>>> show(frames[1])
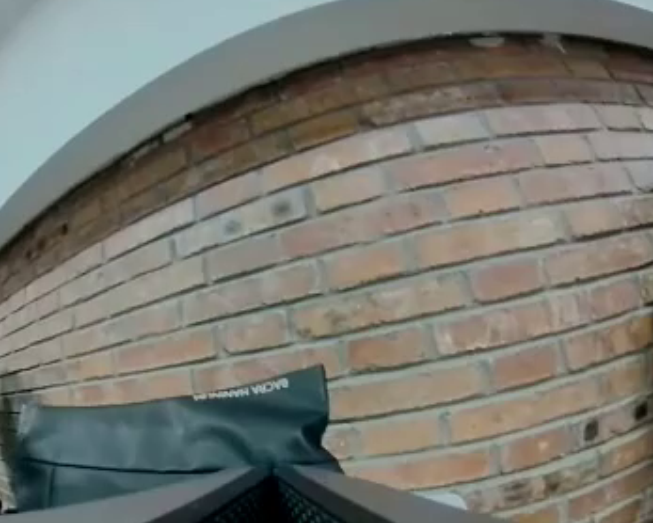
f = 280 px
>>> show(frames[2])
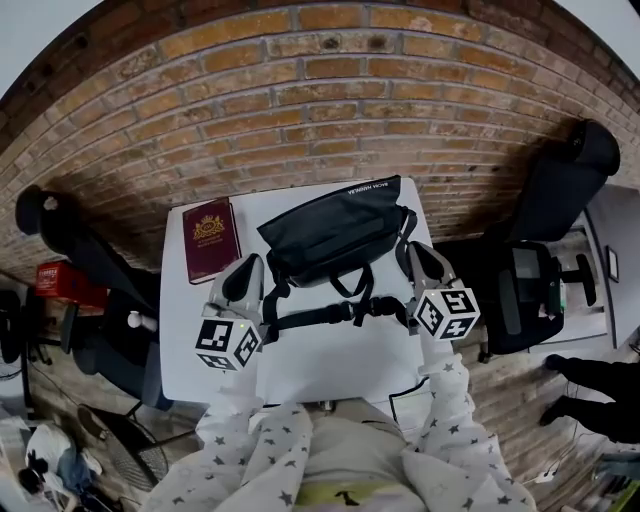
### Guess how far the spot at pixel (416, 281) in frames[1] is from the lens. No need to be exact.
39 cm

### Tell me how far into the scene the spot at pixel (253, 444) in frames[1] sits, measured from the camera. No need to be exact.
17 cm

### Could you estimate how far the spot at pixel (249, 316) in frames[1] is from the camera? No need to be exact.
41 cm

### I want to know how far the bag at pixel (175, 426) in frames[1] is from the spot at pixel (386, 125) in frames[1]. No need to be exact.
48 cm

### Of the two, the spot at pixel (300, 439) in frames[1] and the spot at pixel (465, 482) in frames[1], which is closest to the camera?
the spot at pixel (300, 439) in frames[1]

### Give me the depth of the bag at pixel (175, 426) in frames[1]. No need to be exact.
18 cm

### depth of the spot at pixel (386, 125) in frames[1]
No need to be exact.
45 cm

